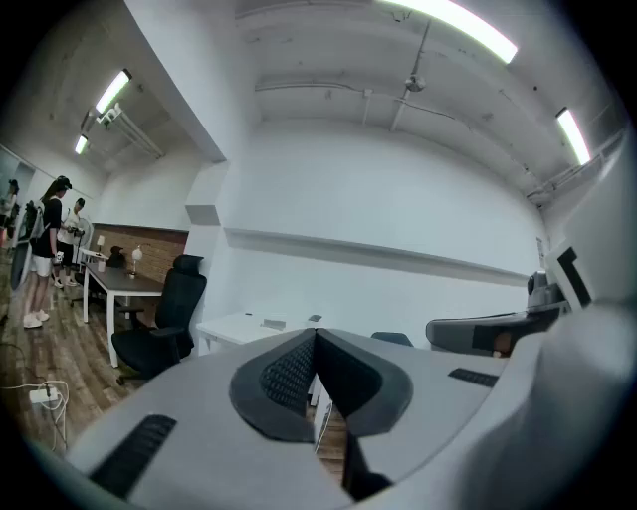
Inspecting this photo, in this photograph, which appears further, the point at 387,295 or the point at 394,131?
the point at 394,131

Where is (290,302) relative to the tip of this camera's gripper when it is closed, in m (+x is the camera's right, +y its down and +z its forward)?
(-0.243, 0.347, 1.140)

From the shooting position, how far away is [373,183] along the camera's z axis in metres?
1.301

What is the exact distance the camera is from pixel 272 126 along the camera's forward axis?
152.6cm

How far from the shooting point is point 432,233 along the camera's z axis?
47.18 inches

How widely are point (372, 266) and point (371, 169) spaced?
3.164 feet

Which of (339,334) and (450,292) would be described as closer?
(339,334)

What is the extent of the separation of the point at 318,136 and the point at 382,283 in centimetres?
171.7

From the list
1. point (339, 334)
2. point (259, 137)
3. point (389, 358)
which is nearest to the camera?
point (389, 358)

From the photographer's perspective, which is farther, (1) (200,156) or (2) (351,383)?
(1) (200,156)

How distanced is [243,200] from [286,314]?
3.650 feet

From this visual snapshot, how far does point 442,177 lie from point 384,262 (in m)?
1.292

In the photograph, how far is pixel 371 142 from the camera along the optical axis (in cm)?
142.9

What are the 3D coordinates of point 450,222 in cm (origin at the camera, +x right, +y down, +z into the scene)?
(136.0, -34.2, 122.0)

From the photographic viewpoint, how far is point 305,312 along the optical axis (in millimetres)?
1232

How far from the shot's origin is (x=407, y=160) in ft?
4.508

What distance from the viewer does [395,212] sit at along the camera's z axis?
4.062 ft

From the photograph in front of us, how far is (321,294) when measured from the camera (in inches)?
49.58

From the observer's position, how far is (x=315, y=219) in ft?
4.032

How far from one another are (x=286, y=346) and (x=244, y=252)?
4.709 ft

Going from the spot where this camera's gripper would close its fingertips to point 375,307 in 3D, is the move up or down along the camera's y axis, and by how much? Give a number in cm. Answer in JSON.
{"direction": "down", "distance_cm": 39.6}

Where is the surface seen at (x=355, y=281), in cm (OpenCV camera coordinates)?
(33.5, 22.2, 127.6)

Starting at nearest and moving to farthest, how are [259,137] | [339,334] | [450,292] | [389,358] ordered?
[389,358]
[339,334]
[450,292]
[259,137]

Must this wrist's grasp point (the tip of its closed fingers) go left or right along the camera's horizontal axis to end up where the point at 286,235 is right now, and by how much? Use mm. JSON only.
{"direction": "left", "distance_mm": 277}

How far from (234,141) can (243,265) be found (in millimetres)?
1296

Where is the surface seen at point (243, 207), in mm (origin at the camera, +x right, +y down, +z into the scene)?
(-684, -447, 1268)

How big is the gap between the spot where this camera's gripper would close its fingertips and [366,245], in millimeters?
1198
